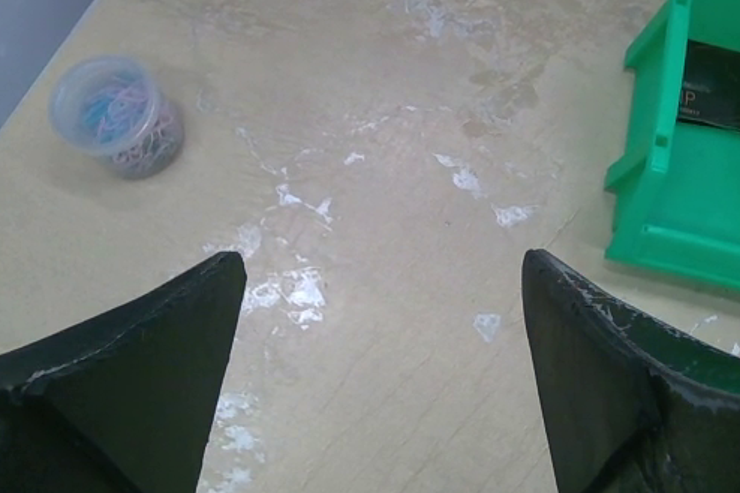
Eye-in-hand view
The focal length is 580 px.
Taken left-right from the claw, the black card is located two hundred twenty-five millimetres right.
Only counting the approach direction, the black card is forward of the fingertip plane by two hundred eighteen millimetres.
